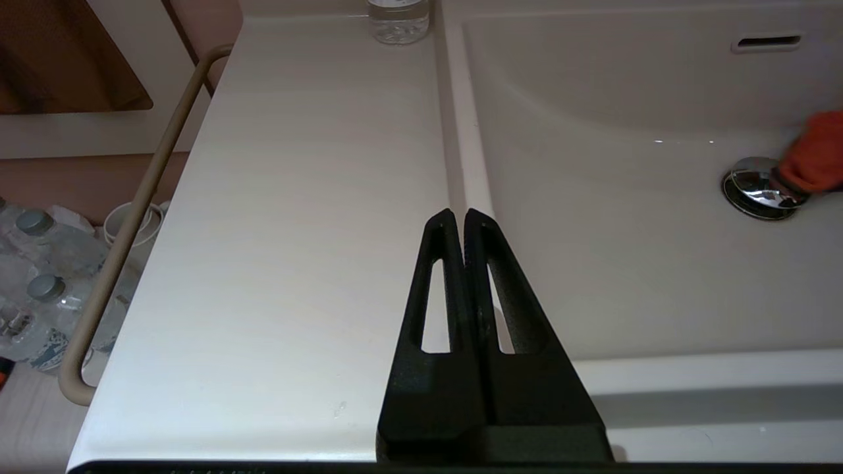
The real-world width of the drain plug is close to 0.07 m.
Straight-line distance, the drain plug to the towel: 0.05 m.
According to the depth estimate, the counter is 0.34 m from the camera.
